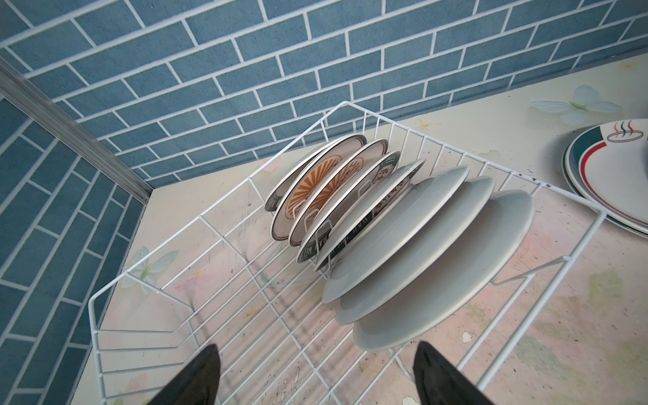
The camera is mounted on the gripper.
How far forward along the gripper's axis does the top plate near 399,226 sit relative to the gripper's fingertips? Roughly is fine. That'd be 4 inches.
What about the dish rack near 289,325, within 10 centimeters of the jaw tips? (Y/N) N
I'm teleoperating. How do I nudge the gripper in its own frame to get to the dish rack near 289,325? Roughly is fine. It's 1 inch left, 7 inches down and 7 inches forward in the gripper's frame.
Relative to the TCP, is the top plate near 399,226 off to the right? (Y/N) Y
